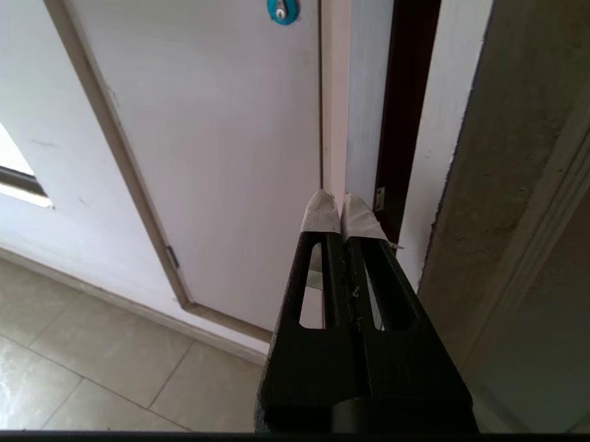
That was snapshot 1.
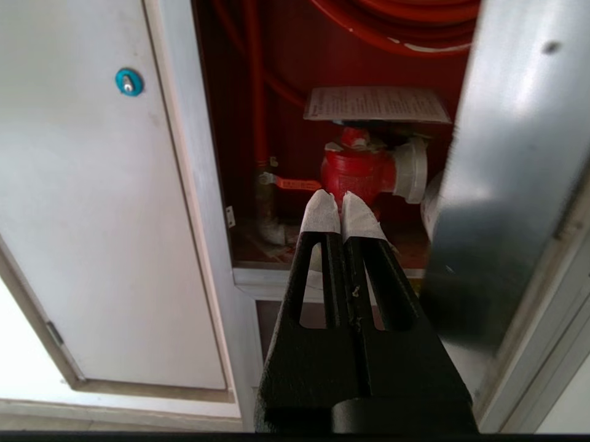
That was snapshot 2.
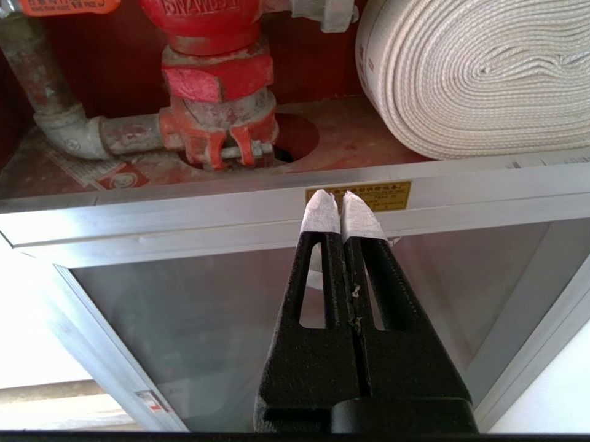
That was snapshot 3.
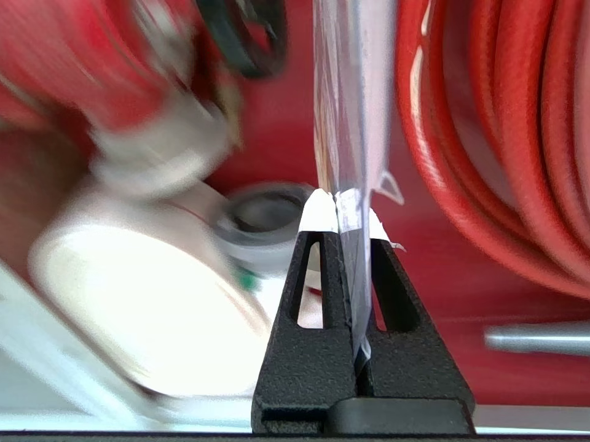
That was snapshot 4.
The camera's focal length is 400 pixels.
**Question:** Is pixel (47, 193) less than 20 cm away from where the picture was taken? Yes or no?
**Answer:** no

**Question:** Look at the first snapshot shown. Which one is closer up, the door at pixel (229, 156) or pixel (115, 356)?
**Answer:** the door at pixel (229, 156)

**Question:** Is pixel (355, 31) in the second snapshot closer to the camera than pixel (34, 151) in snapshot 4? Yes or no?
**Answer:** no

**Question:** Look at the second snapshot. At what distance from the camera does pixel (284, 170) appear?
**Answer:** 73.1 cm

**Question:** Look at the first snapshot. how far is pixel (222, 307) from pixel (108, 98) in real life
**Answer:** 77.0 cm

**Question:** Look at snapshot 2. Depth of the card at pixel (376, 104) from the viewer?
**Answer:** 56.3 cm

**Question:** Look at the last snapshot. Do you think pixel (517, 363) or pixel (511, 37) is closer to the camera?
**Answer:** pixel (511, 37)

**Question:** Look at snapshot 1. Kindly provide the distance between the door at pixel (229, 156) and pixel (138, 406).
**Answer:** 104.3 cm

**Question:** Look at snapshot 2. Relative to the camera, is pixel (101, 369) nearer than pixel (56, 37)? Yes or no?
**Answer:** no

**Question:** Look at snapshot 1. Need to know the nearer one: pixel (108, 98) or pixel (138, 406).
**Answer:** pixel (108, 98)

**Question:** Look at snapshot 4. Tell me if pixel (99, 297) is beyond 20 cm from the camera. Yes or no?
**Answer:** yes

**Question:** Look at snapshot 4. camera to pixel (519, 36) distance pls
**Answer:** 18.7 cm

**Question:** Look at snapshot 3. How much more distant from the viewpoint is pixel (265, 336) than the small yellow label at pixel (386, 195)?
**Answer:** 16.8 cm

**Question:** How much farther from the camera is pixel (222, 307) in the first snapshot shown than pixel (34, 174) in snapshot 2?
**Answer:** 49.8 cm

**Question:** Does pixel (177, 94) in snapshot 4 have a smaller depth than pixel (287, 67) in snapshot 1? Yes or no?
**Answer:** yes

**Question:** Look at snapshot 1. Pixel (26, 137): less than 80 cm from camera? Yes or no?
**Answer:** no

